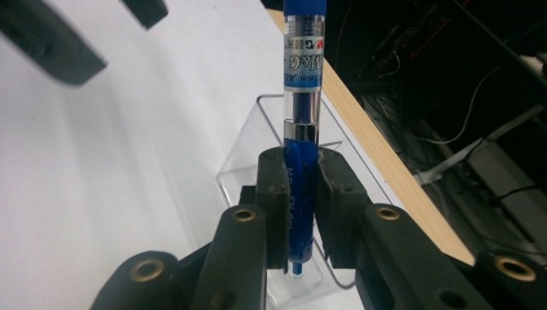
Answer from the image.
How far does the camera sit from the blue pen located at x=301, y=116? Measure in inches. 4in
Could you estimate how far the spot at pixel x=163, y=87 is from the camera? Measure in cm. 29cm
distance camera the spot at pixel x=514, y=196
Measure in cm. 125cm
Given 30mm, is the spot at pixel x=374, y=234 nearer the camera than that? no
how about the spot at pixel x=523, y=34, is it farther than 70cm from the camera yes
